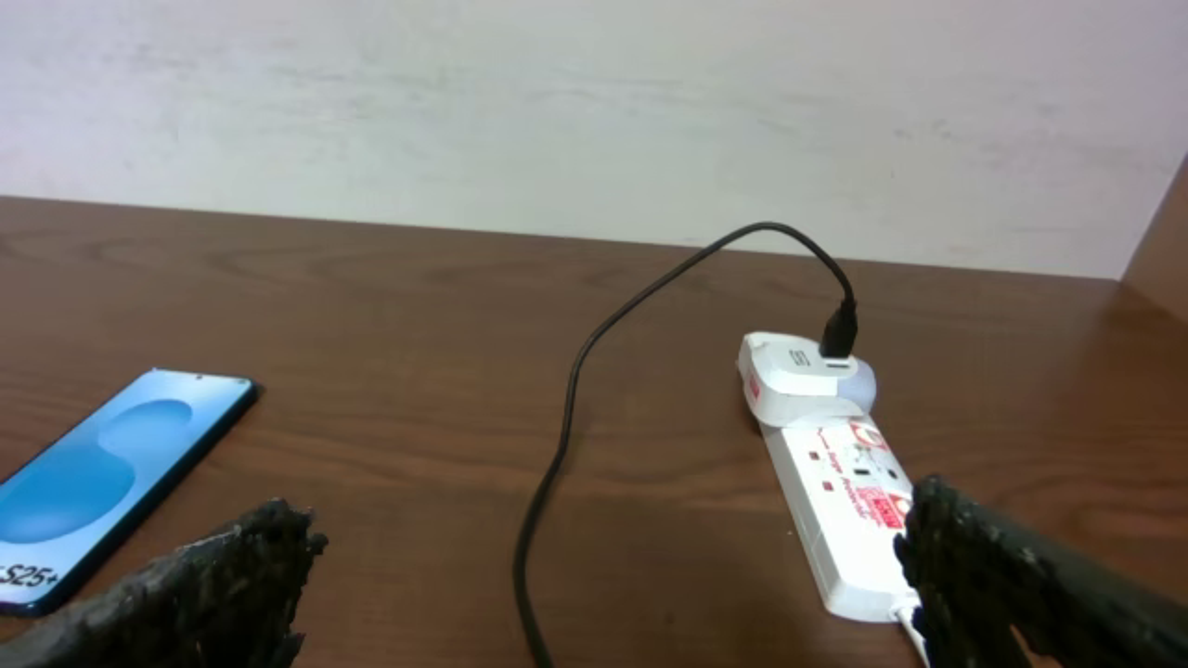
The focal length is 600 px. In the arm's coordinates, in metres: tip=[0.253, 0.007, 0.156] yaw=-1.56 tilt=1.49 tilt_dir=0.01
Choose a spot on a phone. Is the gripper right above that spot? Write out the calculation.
Phone: at (80, 494)
Spot straight below the gripper: below the picture
Gap right in the picture ≈ -0.234 m
Gap up in the picture ≈ 0.140 m
Picture right, in the arm's axes = (cos(yaw), sin(yaw)) = (cos(-1.56), sin(-1.56)) = (0.011, -1.000)
Picture up, in the arm's axes = (-sin(yaw), cos(yaw)) = (1.000, 0.011)
Move = gap right × picture right + gap up × picture up = -0.234 × (0.011, -1.000) + 0.140 × (1.000, 0.011) = (0.137, 0.236) m
New position = tip + move = (0.253, 0.007) + (0.137, 0.236) = (0.390, 0.243) m
Distance to move = √(0.137² + 0.236²) = 0.273 m
Lined up (within 0.02 m)? 0.273 ≥ 0.02, so no
